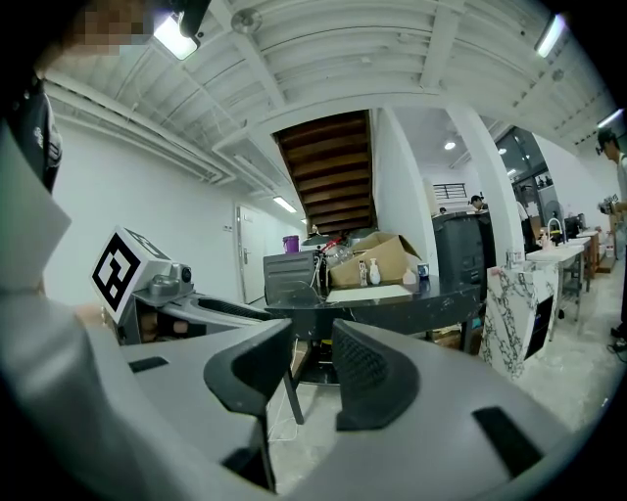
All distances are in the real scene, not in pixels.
Operator: What's the straight distance from point 199,208 over to point 322,201? No need to be exact.
Robot: 2.1 metres
Operator: Which is closer: point 375,204, point 191,304?
Robot: point 191,304
Operator: Locate any bottles and estimate the distance from the camera (metres).
Robot: 374,273, 0.9 metres
